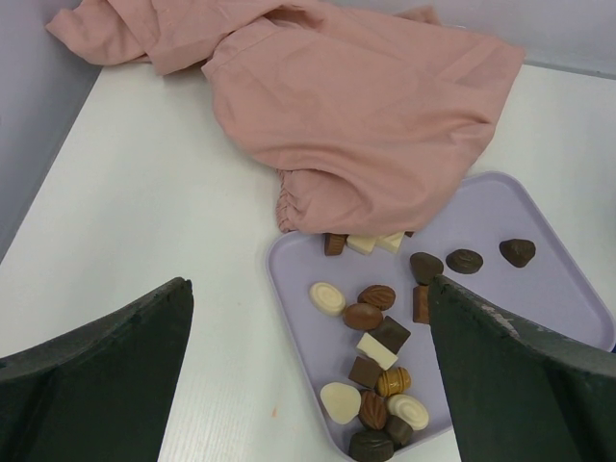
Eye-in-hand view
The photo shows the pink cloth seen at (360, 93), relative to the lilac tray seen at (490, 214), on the left.
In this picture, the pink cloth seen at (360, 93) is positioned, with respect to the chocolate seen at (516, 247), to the left.
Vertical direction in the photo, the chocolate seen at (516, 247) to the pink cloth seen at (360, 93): up.
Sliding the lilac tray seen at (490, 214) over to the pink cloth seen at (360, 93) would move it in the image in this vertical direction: up.
